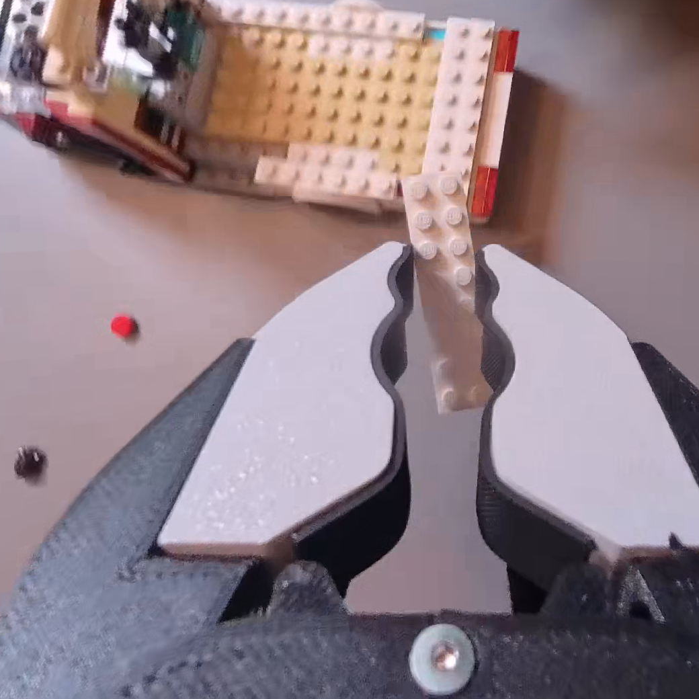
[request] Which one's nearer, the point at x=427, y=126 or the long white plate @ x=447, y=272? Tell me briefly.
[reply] The long white plate @ x=447, y=272 is the nearer one.
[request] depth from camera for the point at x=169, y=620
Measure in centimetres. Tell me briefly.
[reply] Roughly 6.4 cm.
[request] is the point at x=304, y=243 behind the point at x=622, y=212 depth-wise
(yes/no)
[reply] Yes
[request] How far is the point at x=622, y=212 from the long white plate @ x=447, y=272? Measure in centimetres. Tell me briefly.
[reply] Somewhere around 8.2 cm.
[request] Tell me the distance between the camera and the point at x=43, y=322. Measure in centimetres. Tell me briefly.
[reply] 23.3 cm from the camera.
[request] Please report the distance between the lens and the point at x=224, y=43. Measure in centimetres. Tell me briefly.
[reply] The camera is 19.2 cm from the point at x=224, y=43.
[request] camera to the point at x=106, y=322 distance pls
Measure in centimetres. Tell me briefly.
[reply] 22.6 cm or so.
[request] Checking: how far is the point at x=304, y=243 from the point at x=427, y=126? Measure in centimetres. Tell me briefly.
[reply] ~6.3 cm
